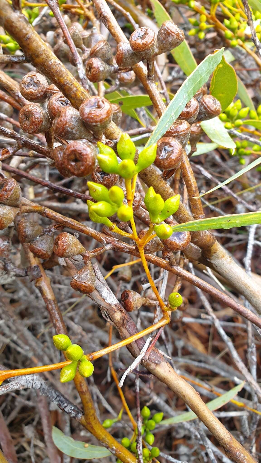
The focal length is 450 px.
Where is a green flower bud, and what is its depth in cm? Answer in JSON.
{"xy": [146, 157], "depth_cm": 14.4}
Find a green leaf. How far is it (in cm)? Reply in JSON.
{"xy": [185, 94], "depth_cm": 17.5}
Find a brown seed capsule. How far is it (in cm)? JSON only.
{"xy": [96, 114], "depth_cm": 14.7}
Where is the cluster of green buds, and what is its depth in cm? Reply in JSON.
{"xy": [160, 211], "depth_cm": 15.4}
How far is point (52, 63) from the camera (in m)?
0.15
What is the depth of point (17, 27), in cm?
13.8
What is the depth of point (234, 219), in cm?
17.5
